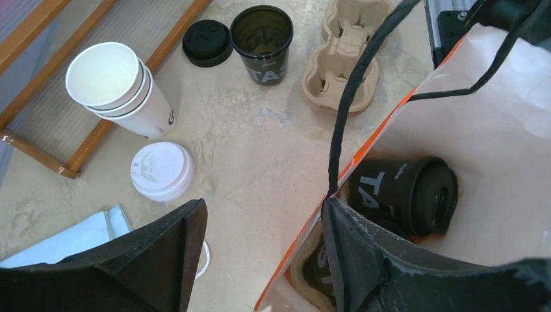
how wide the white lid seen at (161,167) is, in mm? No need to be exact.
88 millimetres
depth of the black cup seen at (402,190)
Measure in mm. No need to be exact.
285 millimetres
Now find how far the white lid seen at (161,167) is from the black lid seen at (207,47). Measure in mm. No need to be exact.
217 millimetres
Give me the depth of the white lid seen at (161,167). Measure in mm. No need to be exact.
407 millimetres
